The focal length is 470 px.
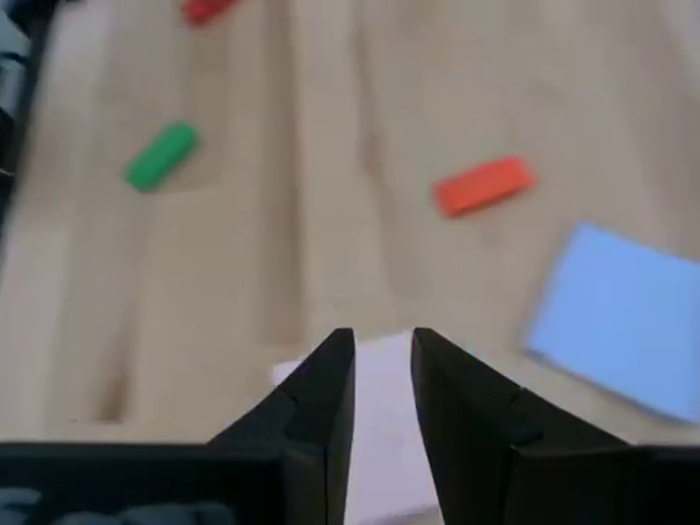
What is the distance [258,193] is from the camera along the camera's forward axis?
0.900ft

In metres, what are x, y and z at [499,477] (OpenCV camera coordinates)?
(0.020, 0.028, 0.062)

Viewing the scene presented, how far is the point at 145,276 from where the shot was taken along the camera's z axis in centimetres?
26.0

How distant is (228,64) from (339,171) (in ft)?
0.388

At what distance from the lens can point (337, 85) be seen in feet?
0.986

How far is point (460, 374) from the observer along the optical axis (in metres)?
0.080

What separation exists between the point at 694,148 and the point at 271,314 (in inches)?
9.66

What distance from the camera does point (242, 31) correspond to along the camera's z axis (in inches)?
12.91

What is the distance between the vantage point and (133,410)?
232 millimetres

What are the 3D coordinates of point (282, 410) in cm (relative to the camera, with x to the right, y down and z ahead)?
(-1.0, 2.1, 6.6)

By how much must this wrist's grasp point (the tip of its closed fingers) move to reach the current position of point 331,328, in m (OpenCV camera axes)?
(-0.017, 0.014, 0.130)

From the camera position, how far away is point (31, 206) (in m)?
0.287

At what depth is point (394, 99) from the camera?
0.292 meters

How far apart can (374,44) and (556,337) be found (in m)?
0.215

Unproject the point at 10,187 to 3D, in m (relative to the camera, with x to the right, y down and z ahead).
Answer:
(-0.216, -0.048, 0.291)

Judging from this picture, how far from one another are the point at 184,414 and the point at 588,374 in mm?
191

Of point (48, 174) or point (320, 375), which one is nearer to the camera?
point (320, 375)

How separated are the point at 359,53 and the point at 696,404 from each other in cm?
26.5

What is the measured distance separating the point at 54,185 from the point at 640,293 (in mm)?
337

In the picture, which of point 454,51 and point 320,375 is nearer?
point 320,375

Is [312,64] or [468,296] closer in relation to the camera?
[468,296]

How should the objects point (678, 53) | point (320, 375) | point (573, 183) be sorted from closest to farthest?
point (320, 375)
point (573, 183)
point (678, 53)

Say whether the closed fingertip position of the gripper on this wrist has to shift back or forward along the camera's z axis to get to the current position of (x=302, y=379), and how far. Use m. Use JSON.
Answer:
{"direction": "back", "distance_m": 0.033}

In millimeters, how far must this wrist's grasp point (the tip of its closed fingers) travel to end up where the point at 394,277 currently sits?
139

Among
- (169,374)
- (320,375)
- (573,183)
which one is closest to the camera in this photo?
(320,375)

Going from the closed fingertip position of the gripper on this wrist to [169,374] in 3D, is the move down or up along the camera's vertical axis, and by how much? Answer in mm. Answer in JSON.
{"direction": "down", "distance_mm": 38}

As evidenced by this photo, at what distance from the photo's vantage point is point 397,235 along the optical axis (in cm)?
25.6
